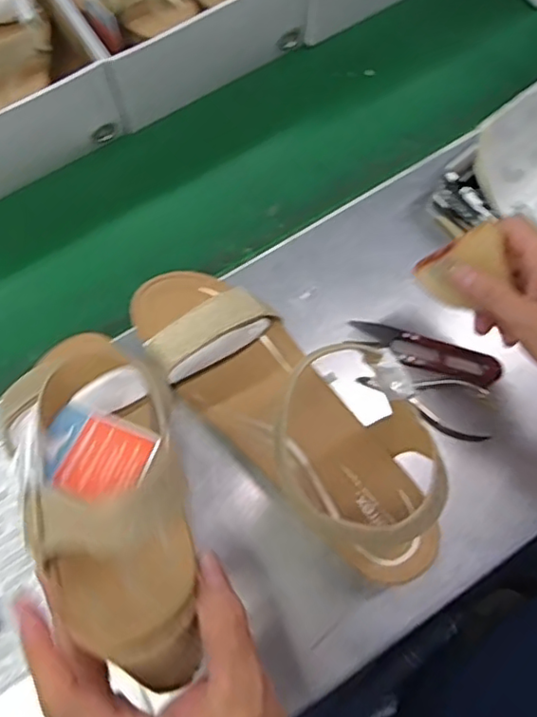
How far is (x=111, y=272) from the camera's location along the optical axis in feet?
1.714

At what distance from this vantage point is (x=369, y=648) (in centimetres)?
47.0

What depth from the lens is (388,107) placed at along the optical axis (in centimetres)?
58.4

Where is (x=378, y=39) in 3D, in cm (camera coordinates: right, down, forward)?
(11.7, -34.3, 60.7)

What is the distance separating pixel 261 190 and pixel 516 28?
1.087 feet

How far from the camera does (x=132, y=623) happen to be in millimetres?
263

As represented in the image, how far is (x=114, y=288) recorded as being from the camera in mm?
522

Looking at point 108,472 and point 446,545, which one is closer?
point 108,472

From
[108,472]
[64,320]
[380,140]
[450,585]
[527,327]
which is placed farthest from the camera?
[380,140]

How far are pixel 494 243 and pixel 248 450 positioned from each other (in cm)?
21.4

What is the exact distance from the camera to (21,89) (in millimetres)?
485

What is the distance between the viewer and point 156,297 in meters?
0.455

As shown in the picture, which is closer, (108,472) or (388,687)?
(108,472)

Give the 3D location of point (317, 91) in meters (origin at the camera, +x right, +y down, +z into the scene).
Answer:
(0.050, -0.277, 0.588)

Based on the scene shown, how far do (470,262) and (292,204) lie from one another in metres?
0.196

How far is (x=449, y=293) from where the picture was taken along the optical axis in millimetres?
414

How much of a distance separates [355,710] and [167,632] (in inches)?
10.33

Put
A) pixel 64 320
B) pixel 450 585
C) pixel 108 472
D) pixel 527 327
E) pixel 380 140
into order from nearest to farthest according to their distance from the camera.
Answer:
pixel 108 472 < pixel 527 327 < pixel 450 585 < pixel 64 320 < pixel 380 140

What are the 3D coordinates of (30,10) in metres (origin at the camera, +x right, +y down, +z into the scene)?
(-0.205, -0.300, 0.459)

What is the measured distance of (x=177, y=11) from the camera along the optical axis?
0.504m

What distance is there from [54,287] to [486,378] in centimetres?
36.8

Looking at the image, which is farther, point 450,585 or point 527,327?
point 450,585

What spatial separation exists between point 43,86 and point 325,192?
10.92 inches
